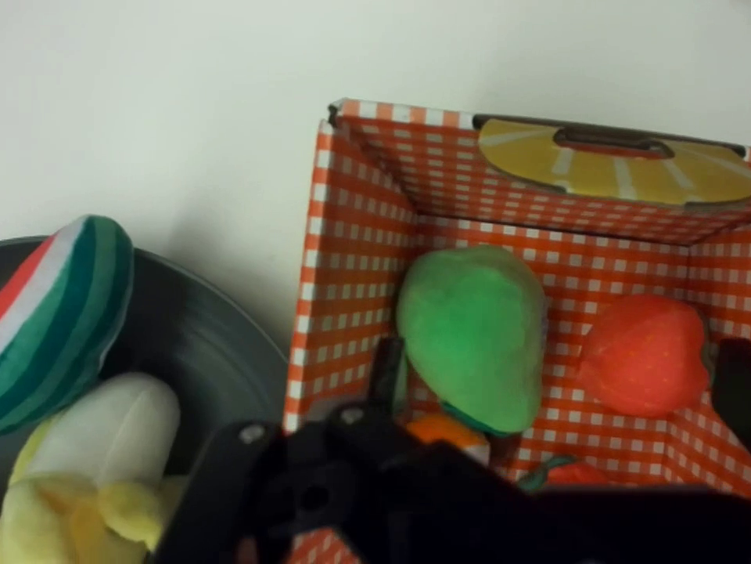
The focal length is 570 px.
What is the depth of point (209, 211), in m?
0.29
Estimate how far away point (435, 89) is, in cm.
27.7
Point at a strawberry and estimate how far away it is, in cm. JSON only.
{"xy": [648, 356], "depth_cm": 22.1}
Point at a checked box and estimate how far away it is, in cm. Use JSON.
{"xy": [359, 298], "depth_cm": 21.8}
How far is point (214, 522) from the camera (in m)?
0.09
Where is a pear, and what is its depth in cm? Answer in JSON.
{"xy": [471, 329], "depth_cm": 21.7}
